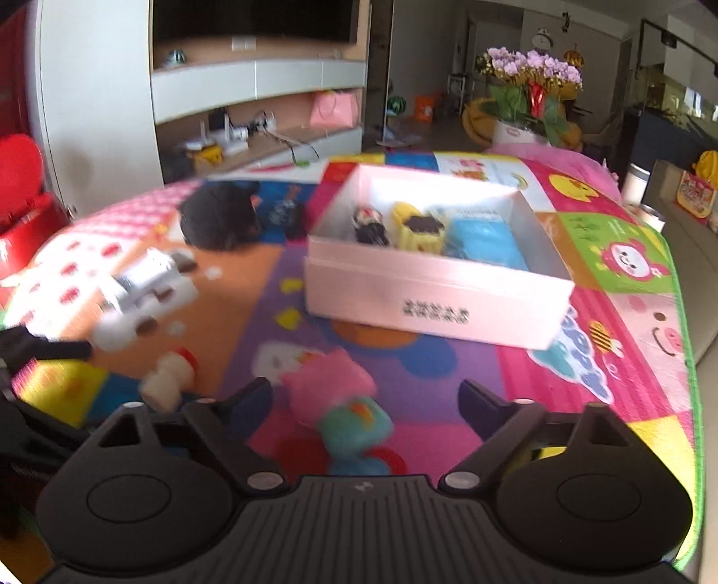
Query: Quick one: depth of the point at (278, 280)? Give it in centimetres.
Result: 30.0 centimetres
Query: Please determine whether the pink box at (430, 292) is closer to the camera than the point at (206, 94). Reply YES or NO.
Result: YES
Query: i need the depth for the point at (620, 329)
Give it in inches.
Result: 11.7 inches
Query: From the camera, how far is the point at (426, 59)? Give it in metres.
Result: 3.546 metres
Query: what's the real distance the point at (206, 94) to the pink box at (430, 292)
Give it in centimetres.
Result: 140.8 centimetres
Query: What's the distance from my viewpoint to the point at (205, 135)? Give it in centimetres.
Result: 143.8 centimetres
